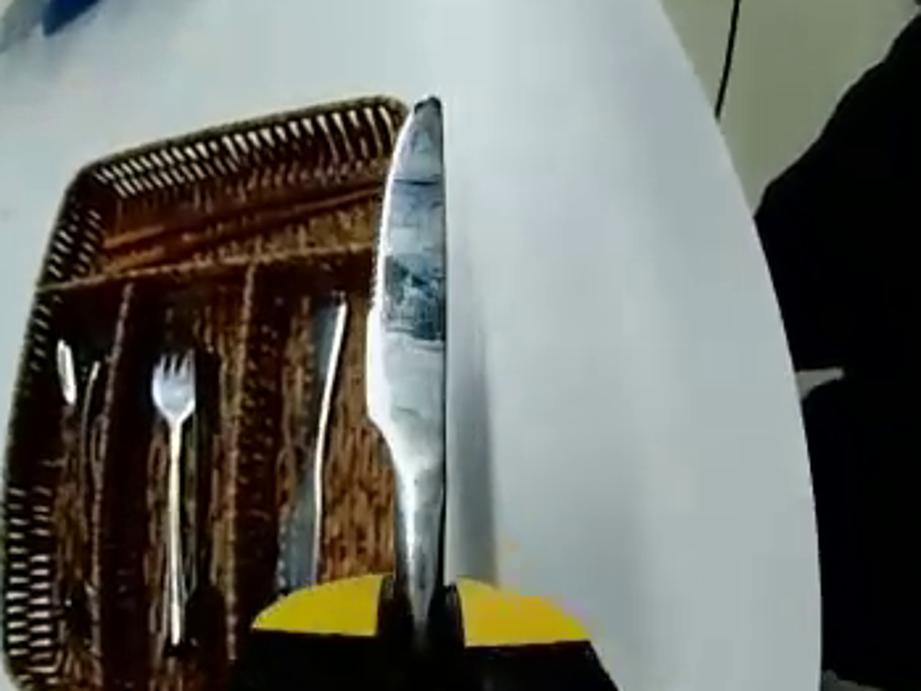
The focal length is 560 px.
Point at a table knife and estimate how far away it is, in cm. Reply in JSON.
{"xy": [407, 299], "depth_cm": 14.0}
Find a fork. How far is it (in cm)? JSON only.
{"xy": [172, 375], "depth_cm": 29.2}
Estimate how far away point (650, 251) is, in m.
0.294
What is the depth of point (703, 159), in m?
0.311
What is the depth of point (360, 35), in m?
0.404
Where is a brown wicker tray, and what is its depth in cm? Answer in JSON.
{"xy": [209, 243], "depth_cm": 33.9}
